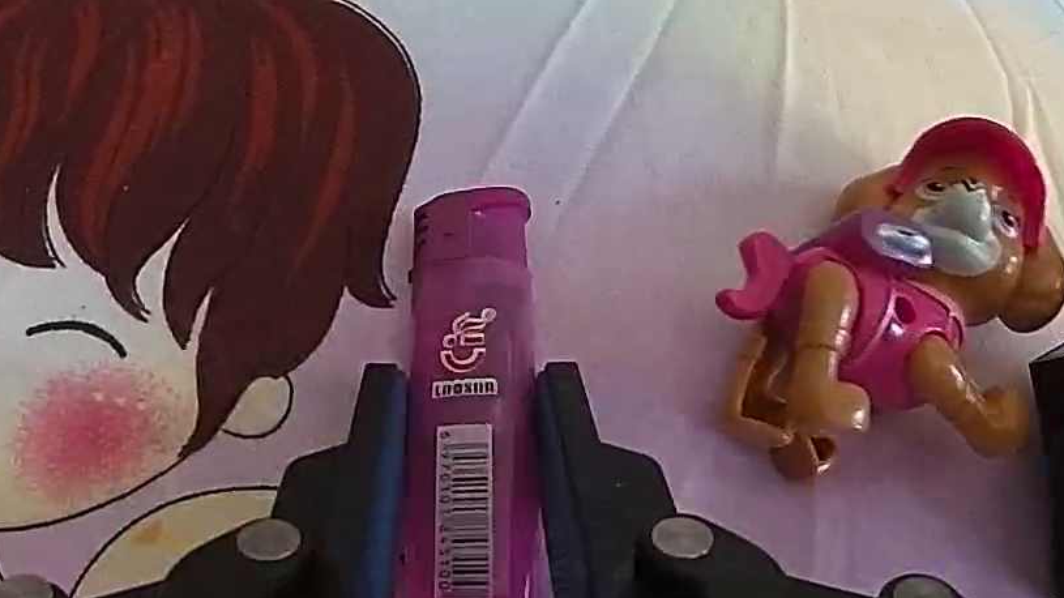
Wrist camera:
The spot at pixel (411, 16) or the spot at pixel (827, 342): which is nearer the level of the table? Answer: the spot at pixel (411, 16)
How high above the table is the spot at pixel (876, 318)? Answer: 25 millimetres
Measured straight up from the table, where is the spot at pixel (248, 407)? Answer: 0 millimetres
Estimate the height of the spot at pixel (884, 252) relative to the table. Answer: 28 millimetres
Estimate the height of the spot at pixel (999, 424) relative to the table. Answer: 20 millimetres
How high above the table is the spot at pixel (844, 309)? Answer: 25 millimetres
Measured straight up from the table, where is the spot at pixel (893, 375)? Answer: 19 millimetres
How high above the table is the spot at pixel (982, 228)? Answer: 31 millimetres
